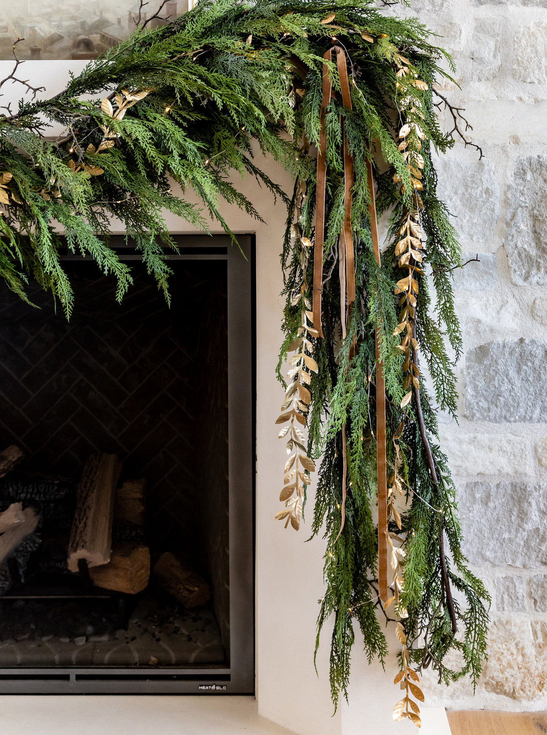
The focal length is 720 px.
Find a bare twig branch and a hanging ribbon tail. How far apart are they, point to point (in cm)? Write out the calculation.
Bare twig branch: pixel (435, 478), depth ~ 143.5 cm
Hanging ribbon tail: pixel (381, 429), depth ~ 135.3 cm
Offset in the image plane ~ 15.7 cm
Depth offset = 143.5 - 135.3 = 8.2 cm
Straight-line distance = sqrt(offset in the image plane**2 + depth offset**2) = sqrt(15.7**2 + 8.2**2) = 17.7 cm
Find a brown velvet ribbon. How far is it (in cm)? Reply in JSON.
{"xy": [348, 292], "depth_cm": 135.8}
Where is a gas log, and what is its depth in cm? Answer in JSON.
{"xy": [93, 512], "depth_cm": 180.2}
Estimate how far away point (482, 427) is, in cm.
165.4
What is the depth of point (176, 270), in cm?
173.0
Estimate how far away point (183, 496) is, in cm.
183.5
